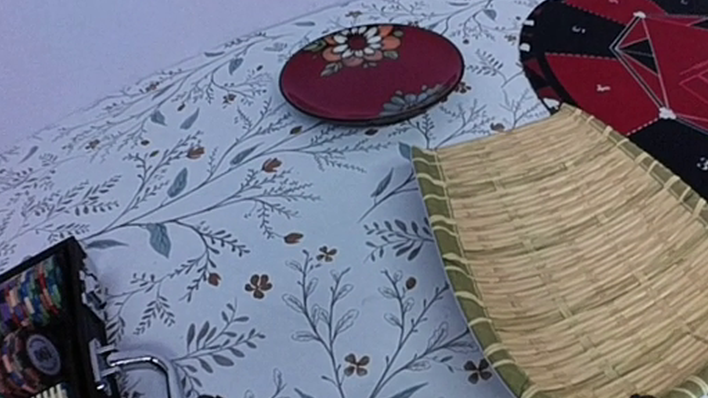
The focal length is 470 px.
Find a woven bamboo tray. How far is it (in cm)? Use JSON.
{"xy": [604, 286], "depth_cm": 25.0}
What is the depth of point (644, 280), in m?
0.250
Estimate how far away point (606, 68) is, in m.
0.416
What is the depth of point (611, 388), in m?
0.195
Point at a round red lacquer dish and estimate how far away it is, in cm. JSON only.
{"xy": [367, 74], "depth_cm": 40.4}
